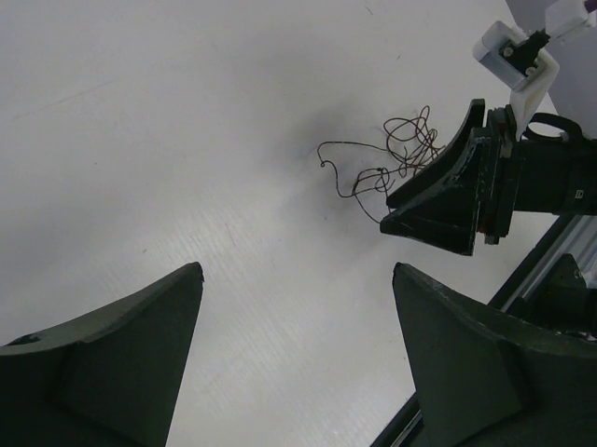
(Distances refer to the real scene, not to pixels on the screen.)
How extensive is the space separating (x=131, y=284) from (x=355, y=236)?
23.0 cm

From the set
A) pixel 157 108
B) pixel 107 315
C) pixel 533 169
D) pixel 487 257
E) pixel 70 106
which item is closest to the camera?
pixel 107 315

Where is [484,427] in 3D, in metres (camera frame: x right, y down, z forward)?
(0.040, 0.042, 0.075)

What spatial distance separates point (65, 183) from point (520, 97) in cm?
34.0

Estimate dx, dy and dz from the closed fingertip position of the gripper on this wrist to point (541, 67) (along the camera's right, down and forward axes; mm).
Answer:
(154, -118, 74)

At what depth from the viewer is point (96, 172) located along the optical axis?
301 mm

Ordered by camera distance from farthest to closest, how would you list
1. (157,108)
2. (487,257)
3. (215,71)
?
1. (487,257)
2. (215,71)
3. (157,108)

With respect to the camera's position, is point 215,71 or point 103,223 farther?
point 215,71

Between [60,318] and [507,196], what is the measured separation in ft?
1.130

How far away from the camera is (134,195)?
31.1 cm

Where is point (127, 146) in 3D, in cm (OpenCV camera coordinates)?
(-14.6, -7.1, 31.3)

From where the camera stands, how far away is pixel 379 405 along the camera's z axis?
1.327 ft

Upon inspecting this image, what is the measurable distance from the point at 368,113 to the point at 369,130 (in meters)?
0.021

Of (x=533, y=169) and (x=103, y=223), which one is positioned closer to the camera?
(x=533, y=169)

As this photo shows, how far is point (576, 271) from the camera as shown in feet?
1.877

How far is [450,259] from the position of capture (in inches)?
18.58

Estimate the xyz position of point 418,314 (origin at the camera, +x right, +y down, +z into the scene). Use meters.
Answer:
(0.040, 0.028, 0.118)

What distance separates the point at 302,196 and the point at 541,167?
20.8cm

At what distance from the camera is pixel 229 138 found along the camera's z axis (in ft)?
1.145

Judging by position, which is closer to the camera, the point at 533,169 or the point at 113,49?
the point at 533,169

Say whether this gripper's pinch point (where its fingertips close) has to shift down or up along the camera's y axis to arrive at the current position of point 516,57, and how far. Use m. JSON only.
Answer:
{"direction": "up", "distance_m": 0.125}

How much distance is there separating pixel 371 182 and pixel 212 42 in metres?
0.221

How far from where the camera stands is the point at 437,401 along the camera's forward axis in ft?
0.332

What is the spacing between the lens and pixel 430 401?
4.21 inches

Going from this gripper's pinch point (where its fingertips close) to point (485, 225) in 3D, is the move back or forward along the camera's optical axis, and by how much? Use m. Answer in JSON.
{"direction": "forward", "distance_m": 0.121}

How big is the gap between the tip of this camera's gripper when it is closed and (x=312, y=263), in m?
0.231

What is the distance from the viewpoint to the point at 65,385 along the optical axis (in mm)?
64
